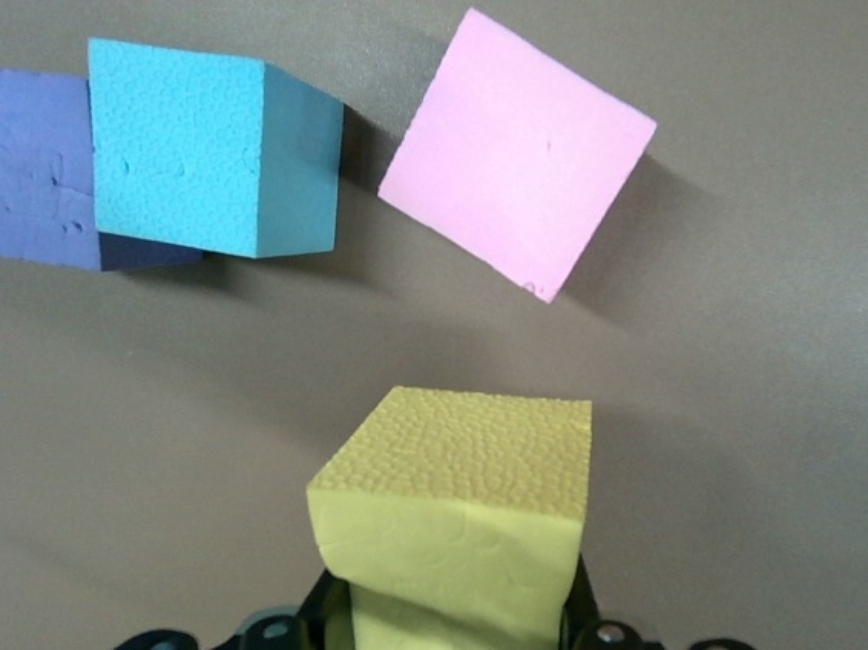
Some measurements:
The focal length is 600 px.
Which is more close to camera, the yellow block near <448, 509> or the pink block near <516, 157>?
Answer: The yellow block.
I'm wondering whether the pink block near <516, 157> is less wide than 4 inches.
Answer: Yes.
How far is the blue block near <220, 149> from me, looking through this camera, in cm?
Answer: 18.5 centimeters.
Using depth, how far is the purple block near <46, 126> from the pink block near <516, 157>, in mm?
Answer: 156 millimeters.
